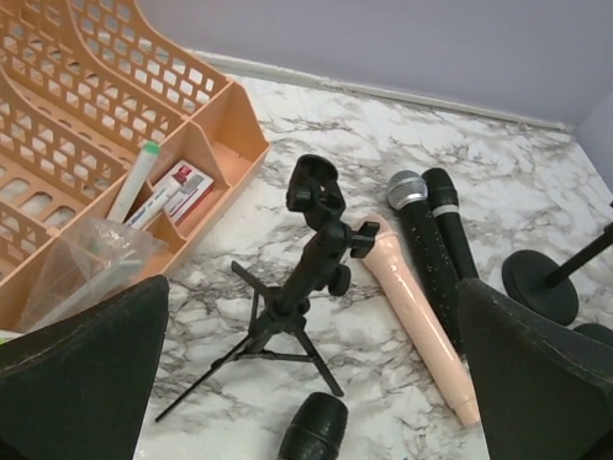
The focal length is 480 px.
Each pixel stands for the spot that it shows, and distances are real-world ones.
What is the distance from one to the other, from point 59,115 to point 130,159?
8.6 cm

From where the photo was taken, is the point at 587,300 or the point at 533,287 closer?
the point at 533,287

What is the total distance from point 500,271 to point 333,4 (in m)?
0.411

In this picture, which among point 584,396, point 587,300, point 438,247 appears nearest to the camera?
point 584,396

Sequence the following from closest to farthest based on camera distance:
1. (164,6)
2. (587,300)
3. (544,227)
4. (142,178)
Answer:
(142,178), (164,6), (587,300), (544,227)

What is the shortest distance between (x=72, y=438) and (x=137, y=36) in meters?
0.489

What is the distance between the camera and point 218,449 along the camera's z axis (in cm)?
37.8

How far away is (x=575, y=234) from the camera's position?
725 millimetres

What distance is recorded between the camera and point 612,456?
0.065 meters

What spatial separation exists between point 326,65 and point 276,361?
0.457m

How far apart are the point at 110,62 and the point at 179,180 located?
0.641 ft

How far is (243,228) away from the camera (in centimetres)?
50.6

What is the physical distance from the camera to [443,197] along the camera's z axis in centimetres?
59.6

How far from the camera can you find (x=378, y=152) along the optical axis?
66.1 cm

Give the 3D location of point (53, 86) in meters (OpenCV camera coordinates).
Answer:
(-0.256, -0.145, 0.501)

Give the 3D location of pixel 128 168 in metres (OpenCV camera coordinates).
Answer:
(-0.142, -0.049, 0.394)

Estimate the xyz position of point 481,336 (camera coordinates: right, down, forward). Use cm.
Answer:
(4.6, 2.8, 12.3)

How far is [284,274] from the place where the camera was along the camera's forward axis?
0.492 metres

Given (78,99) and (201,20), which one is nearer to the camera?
(78,99)

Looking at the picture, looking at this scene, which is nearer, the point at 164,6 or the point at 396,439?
the point at 396,439

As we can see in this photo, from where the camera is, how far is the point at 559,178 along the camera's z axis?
80.2cm

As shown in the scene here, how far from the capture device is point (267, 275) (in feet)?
1.586

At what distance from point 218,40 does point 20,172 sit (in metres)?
0.311
